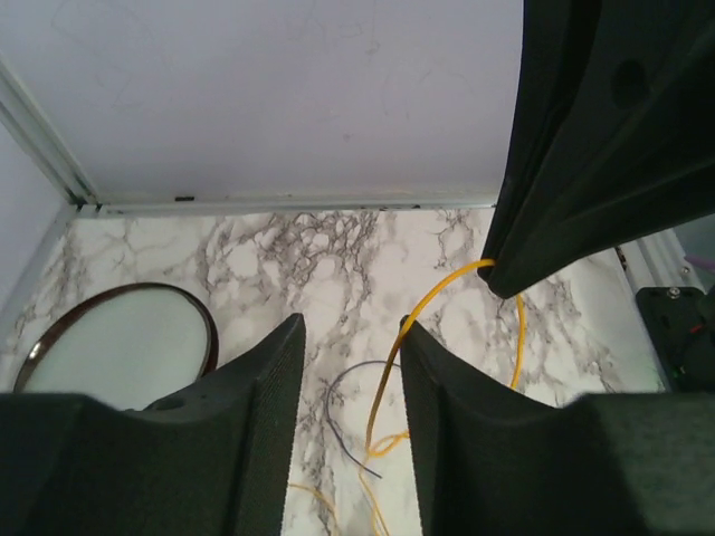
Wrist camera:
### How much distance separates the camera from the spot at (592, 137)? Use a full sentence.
The camera sees the spot at (592, 137) at a depth of 97 millimetres.

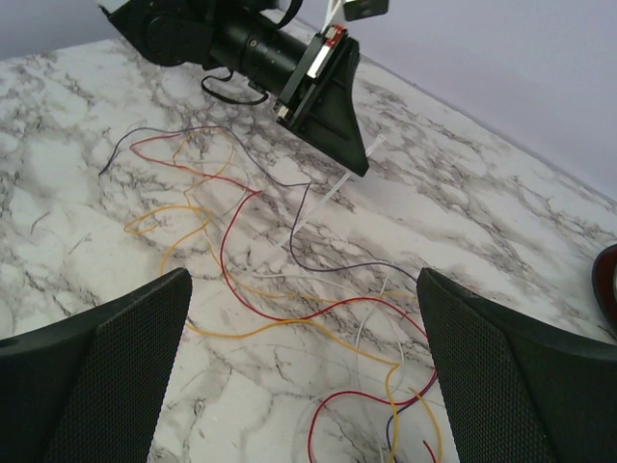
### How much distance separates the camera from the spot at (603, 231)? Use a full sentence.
The camera sees the spot at (603, 231) at a depth of 484 millimetres.

